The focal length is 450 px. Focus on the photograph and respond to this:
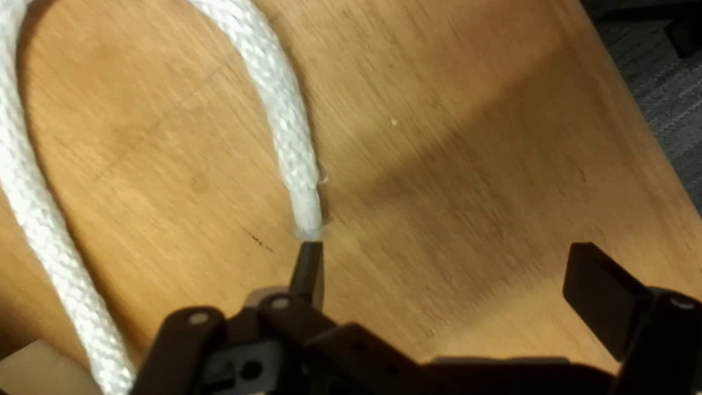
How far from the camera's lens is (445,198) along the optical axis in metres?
0.21

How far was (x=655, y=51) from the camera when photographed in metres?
0.89

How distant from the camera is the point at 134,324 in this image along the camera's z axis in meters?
0.24

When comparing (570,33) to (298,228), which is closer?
(570,33)

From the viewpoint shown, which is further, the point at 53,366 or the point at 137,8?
the point at 53,366

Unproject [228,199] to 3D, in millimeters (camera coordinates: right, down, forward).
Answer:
(-58, 1, 217)

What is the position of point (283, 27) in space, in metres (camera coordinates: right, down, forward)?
(-0.028, -0.070, 0.191)

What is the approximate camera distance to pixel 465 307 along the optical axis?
22.9 cm

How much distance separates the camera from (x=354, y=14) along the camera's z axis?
18.7 cm

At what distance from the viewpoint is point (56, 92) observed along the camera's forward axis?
0.670ft

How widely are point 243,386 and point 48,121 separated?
0.544 ft

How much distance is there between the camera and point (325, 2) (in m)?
0.19

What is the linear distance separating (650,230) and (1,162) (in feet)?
0.98

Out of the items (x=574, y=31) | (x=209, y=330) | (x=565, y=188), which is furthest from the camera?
(x=565, y=188)

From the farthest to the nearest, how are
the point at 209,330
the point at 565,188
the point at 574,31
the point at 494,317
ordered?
the point at 494,317, the point at 565,188, the point at 574,31, the point at 209,330

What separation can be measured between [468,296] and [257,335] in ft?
0.47

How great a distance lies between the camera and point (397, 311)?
0.23 m

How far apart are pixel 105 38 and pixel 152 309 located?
0.435 feet

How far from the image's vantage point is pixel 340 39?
191 millimetres

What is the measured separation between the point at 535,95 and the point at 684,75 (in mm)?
942

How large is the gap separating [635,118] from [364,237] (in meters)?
0.13

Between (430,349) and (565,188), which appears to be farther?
(430,349)

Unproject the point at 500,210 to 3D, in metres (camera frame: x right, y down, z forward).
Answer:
(0.070, 0.006, 0.212)
